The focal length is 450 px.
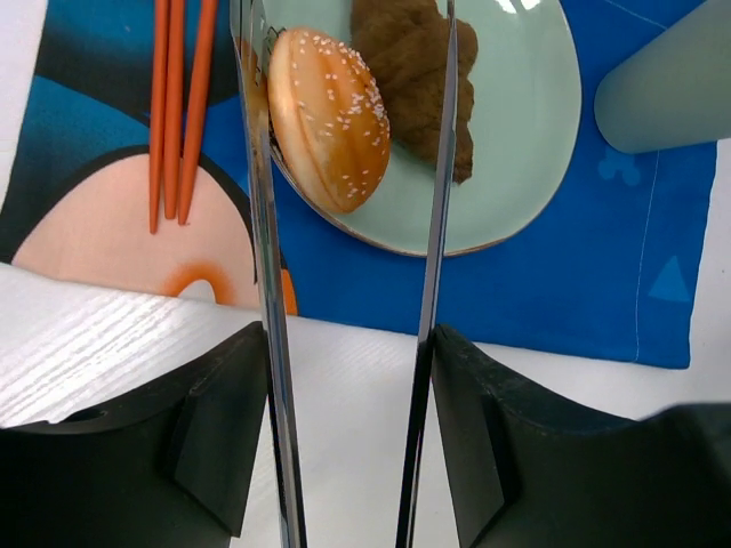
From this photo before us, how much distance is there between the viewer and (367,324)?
0.258 metres

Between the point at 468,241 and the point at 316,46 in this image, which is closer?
the point at 316,46

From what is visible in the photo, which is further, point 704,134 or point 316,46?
point 704,134

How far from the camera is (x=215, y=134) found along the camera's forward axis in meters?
0.234

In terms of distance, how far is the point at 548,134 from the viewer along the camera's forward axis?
10.70 inches

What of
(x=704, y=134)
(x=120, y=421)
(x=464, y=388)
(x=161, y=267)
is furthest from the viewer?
(x=704, y=134)

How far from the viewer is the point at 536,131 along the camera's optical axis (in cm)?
27.3

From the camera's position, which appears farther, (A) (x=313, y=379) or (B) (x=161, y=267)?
(A) (x=313, y=379)

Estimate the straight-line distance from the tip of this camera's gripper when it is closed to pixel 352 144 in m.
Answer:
0.092

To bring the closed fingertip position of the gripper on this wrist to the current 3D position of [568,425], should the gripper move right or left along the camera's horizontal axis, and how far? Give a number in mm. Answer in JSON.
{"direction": "right", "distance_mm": 34}

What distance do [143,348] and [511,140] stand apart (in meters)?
0.240

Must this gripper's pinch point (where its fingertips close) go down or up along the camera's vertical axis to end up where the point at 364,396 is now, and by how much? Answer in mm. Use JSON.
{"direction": "down", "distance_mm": 52}

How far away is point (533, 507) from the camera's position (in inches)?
2.47

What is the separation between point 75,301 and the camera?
0.727 ft

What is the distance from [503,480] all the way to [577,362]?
10.31 inches

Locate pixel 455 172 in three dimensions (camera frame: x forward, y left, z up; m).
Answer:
(0.245, -0.047, 0.059)

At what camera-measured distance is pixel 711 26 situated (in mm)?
214

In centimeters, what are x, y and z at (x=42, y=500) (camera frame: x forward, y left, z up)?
(5.1, 3.7, -2.5)

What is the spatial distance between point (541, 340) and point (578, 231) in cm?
7.7

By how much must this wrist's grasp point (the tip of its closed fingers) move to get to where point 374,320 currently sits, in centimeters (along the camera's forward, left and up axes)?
(11.0, -0.9, -0.7)

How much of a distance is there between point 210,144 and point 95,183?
59 millimetres

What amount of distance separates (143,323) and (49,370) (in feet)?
0.159

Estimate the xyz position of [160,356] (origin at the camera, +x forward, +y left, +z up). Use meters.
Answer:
(0.233, 0.109, -0.040)

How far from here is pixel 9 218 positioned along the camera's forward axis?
0.210 m

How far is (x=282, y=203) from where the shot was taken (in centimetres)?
24.3

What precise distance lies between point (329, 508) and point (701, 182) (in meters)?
0.342

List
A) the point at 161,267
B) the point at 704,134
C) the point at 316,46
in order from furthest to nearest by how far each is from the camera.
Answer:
the point at 704,134 → the point at 161,267 → the point at 316,46
